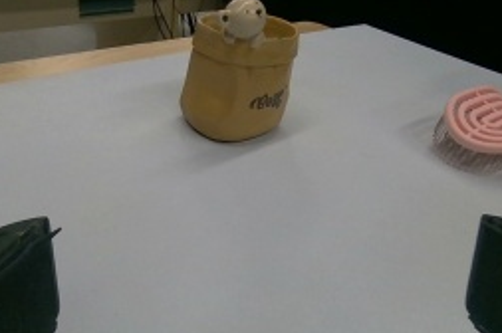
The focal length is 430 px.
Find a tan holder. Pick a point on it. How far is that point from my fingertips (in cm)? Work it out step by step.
Where the fingertips would meet: pixel (253, 234), depth ≈ 11.4 cm
Tan holder: pixel (235, 92), depth ≈ 30.3 cm
Ahead = object depth - fingertip depth = 30.3 - 11.4 = 18.9 cm
Right of the fingertips ≈ 0.3 cm
Down from the fingertips ≈ -8.8 cm
Distance = √(ahead² + right² + down²) = √(18.9² + 0.3² + (-8.8)²) = 20.9 cm
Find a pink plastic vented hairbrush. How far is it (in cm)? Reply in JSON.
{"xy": [495, 131], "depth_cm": 33.1}
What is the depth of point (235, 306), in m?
0.206
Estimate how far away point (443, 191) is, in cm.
31.1
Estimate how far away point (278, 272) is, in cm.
22.8
